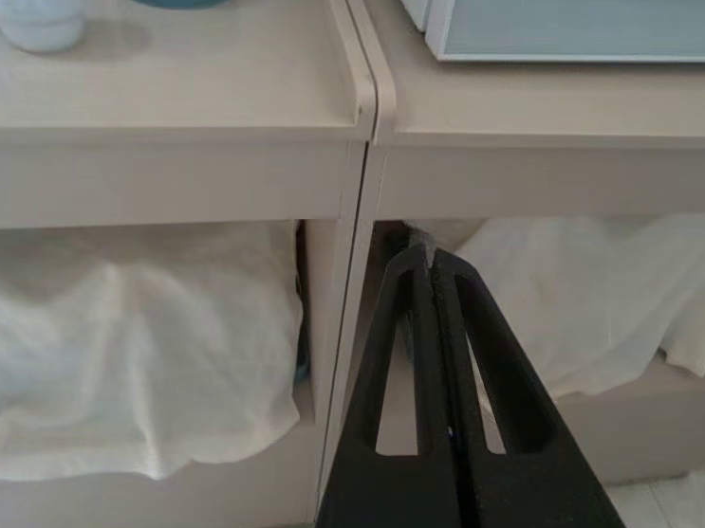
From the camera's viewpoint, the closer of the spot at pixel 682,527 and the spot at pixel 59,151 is the spot at pixel 59,151.
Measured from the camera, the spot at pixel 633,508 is 126.9 cm away.
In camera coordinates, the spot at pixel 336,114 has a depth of 50.2 cm.
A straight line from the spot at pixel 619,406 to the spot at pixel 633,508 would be 44.9 cm long.
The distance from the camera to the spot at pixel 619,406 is 97.0 cm.
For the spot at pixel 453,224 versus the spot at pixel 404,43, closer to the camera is the spot at pixel 404,43.
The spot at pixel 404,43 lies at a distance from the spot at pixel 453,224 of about 27.0 cm.
